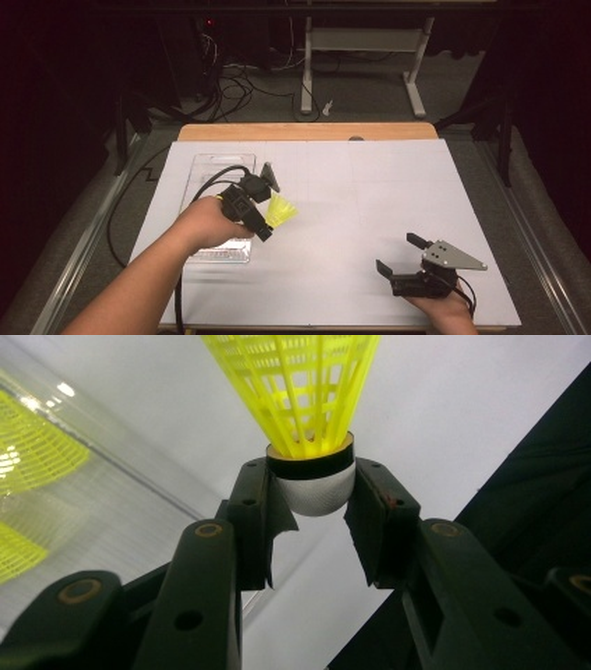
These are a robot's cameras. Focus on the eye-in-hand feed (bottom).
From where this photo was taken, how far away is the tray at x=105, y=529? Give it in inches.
Close to 7.5 inches.
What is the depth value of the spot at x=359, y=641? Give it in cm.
30.4 centimeters from the camera.
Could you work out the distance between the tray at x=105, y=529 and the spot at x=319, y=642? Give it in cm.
17.7 centimeters
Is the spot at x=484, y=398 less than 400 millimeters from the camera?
Yes
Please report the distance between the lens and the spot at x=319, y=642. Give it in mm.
About 242 millimeters from the camera.
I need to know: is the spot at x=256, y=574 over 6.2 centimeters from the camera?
Yes
